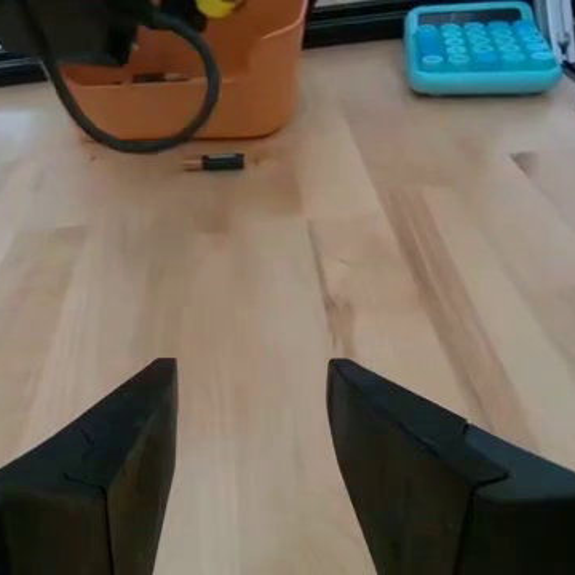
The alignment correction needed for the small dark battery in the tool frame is 10 millimetres left and 16 millimetres up.
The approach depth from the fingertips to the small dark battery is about 296 millimetres.
